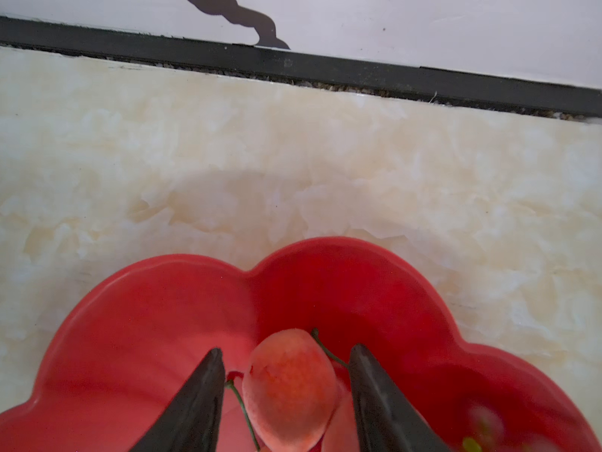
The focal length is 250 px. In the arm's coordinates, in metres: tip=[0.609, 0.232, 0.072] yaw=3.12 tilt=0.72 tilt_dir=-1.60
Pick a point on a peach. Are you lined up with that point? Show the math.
Peach: at (290, 388)
Going straight down, the gripper lands at: (284, 349)
Offset right in the picture ≈ 0.002 m
Offset up in the picture ≈ -0.012 m
Picture right, in the arm's axes = (cos(yaw), sin(yaw)) = (cos(3.12), sin(3.12)) = (-1.000, 0.022)
Picture up, in the arm's axes = (-sin(yaw), cos(yaw)) = (-0.022, -1.000)
Move = offset right * picture right + offset up * picture up = 0.002 * (-1.000, 0.022) + (-0.012) * (-0.022, -1.000) = (-0.002, 0.012) m
Target = tip + move = (0.609, 0.232) + (-0.002, 0.012) = (0.607, 0.244) m
Distance to move = sqrt((-0.002)^2 + 0.012^2) = 0.012 m
Lined up (within 0.02 m)? 0.012 < 0.02, so yes
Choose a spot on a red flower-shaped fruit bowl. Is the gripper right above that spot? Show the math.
Red flower-shaped fruit bowl: at (180, 305)
Going straight down, the gripper lands at: (284, 349)
Offset right in the picture ≈ -0.042 m
Offset up in the picture ≈ 0.018 m
Picture right, in the arm's axes = (cos(yaw), sin(yaw)) = (cos(3.12), sin(3.12)) = (-1.000, 0.022)
Picture up, in the arm's axes = (-sin(yaw), cos(yaw)) = (-0.022, -1.000)
Move = offset right * picture right + offset up * picture up = -0.042 * (-1.000, 0.022) + 0.018 * (-0.022, -1.000) = (0.042, -0.019) m
Target = tip + move = (0.609, 0.232) + (0.042, -0.019) = (0.651, 0.213) m
Distance to move = sqrt(0.042^2 + (-0.019)^2) = 0.046 m
Lined up (within 0.02 m)? 0.046 >= 0.02, so no
